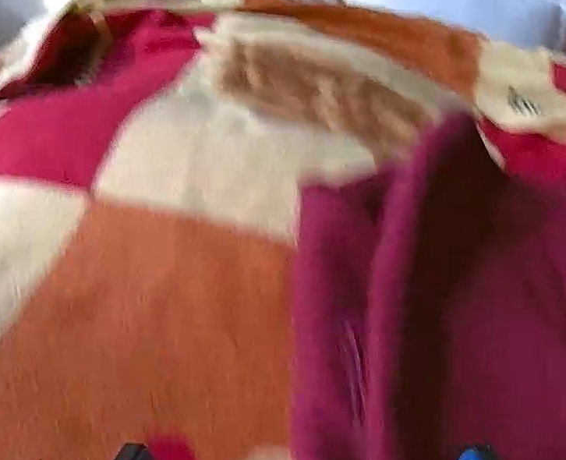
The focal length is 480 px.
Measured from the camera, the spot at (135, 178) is 24.6 cm away.
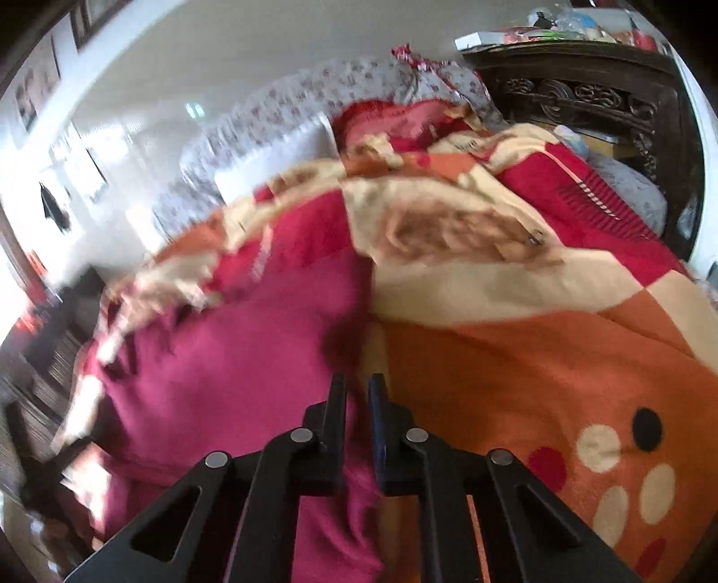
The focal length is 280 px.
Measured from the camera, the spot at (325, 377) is 14.9 cm away.
